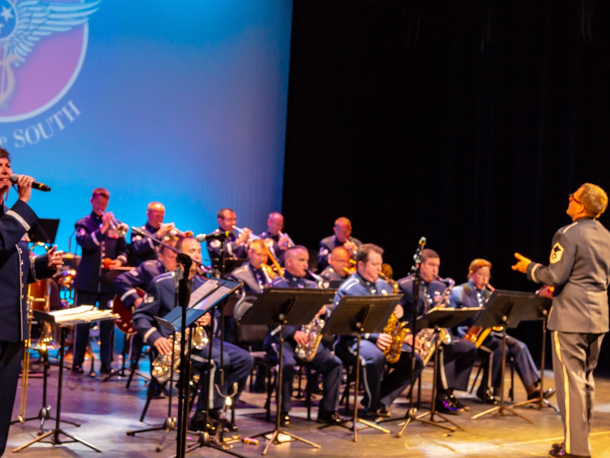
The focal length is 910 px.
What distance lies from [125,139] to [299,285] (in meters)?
4.19

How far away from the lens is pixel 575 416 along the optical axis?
570 cm

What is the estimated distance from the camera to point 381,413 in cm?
707

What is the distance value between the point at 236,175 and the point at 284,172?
3.12ft

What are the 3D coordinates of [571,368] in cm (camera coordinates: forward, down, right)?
(576, 88, 169)

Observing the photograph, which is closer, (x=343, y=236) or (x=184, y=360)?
(x=184, y=360)

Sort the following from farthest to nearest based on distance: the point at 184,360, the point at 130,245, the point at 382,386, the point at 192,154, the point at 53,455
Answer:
the point at 192,154
the point at 130,245
the point at 382,386
the point at 53,455
the point at 184,360

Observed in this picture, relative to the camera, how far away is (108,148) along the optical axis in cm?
1048

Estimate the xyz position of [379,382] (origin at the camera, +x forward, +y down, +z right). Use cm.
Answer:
(711, 120, 59)

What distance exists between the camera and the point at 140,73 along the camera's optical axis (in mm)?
10699

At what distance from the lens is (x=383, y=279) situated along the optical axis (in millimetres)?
7822

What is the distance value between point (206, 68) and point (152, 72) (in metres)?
0.73

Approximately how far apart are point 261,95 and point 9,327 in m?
8.04

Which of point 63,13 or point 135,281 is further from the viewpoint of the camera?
point 63,13

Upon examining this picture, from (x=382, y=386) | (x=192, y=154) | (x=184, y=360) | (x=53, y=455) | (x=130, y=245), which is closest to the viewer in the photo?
(x=184, y=360)

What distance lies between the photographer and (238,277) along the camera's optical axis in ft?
24.6

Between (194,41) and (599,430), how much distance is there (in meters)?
6.67

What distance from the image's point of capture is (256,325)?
21.8ft

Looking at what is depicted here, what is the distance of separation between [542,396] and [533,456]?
2153 millimetres

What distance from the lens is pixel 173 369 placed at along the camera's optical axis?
5.97 metres

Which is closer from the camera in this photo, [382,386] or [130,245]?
[382,386]

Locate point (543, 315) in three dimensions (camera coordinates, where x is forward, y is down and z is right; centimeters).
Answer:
(787, 75, 207)

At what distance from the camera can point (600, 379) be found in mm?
10437
